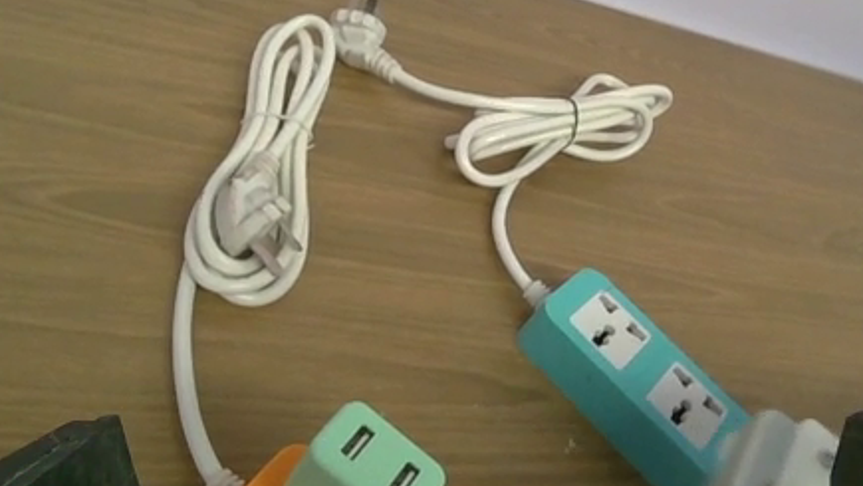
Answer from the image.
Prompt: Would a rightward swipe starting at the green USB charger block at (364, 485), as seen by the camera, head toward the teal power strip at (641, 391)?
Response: yes

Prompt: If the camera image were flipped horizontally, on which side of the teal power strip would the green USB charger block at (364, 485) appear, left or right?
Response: right

